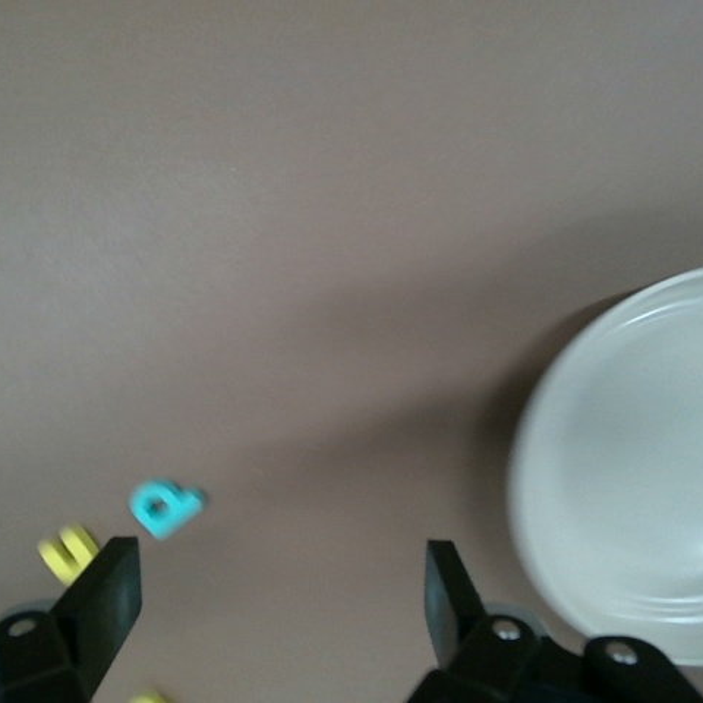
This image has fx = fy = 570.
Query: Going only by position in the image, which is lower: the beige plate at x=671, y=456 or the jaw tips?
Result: the jaw tips
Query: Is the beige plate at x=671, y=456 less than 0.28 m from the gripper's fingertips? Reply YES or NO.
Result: YES
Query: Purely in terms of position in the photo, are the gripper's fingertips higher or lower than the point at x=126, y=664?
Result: higher
